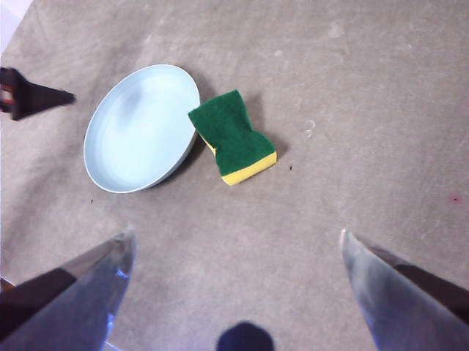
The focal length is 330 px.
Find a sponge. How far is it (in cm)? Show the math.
Pixel: (243, 151)
Opposite edges: (214, 98), (254, 174)
Apparent span = sqrt((254 - 214)^2 + (174 - 98)^2) = 86 px
Actual span ≈ 10.1 cm
Depth = focal length * actual span / apparent span = 330 * 10.1 / 86 = 38.8 cm
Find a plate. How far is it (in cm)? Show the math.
Pixel: (141, 131)
Opposite edges: (103, 189), (182, 69)
Apparent span = sqrt((182 - 103)^2 + (189 - 69)^2) = 144 px
Actual span ≈ 19.6 cm
Depth = focal length * actual span / apparent span = 330 * 19.6 / 144 = 44.9 cm
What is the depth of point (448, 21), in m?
0.354
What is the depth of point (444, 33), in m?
0.352
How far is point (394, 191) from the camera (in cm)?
31.9
